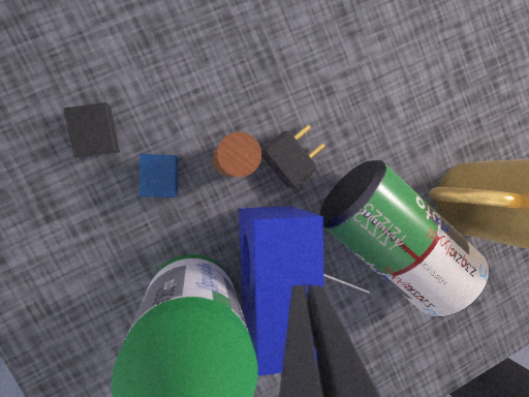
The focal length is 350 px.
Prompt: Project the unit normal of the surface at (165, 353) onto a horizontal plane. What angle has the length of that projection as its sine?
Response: 58 degrees

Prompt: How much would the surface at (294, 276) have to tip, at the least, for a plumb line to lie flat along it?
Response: 90 degrees

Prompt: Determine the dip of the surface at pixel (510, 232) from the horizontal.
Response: 89 degrees

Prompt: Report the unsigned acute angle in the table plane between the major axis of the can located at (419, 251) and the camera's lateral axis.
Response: 40 degrees

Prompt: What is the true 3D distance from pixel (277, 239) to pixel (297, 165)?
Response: 3 inches

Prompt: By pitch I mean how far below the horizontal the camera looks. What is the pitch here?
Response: 79 degrees

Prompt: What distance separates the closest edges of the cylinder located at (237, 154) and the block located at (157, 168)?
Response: 1 inch

